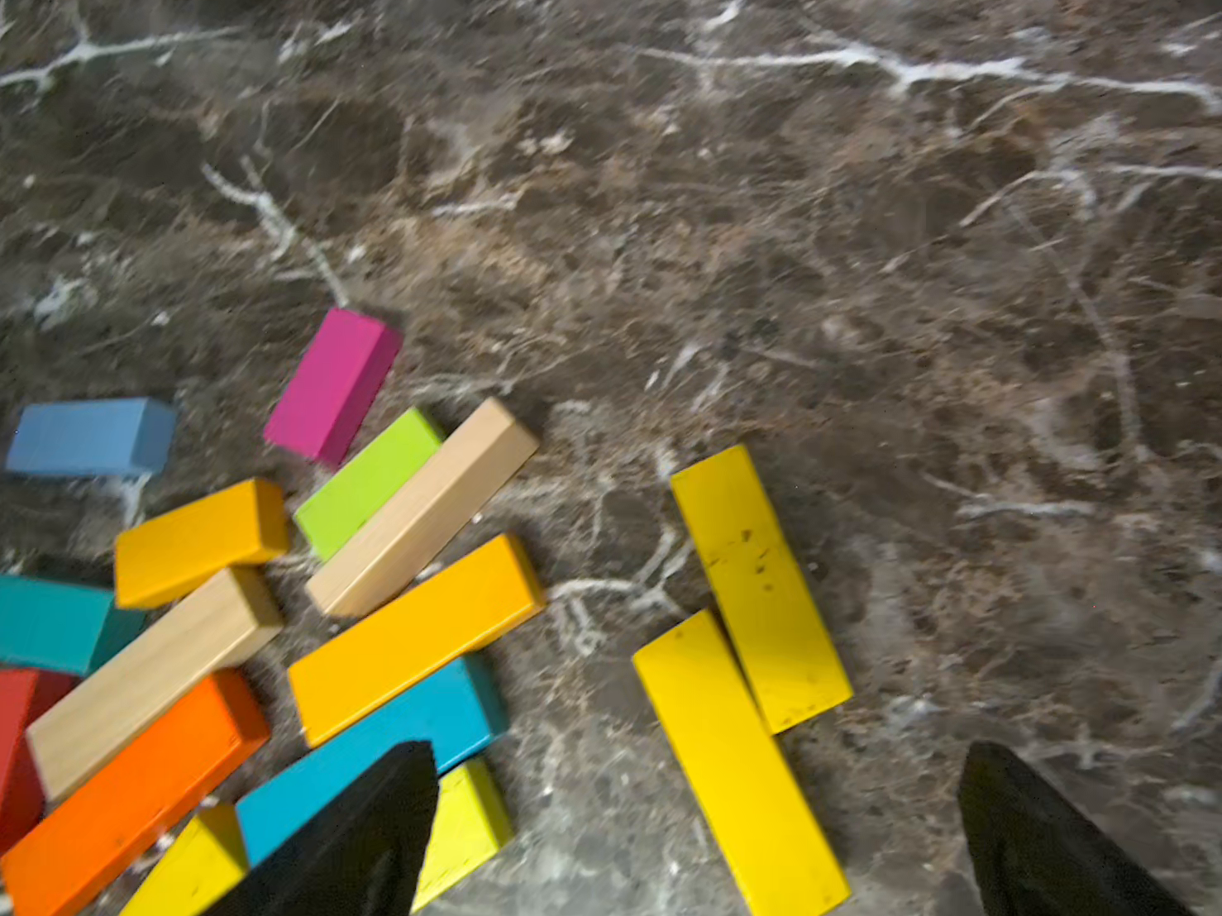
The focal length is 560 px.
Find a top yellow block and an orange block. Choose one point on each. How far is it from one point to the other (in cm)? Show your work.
Top yellow block: pixel (792, 665), depth ≈ 18.8 cm
Orange block: pixel (152, 784), depth ≈ 20.1 cm
Offset in the image plane ≈ 23.3 cm
Depth offset = 20.1 − 18.8 = 1.3 cm
Total distance = √(offset in the image plane² + depth offset²) = √(23.3² + 1.3²) = 23.3 cm
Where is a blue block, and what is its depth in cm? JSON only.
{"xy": [450, 713], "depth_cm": 19.6}
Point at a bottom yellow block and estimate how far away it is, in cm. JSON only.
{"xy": [202, 867], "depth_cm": 19.0}
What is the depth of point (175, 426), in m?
0.255
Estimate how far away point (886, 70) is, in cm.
26.8
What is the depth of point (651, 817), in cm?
19.3
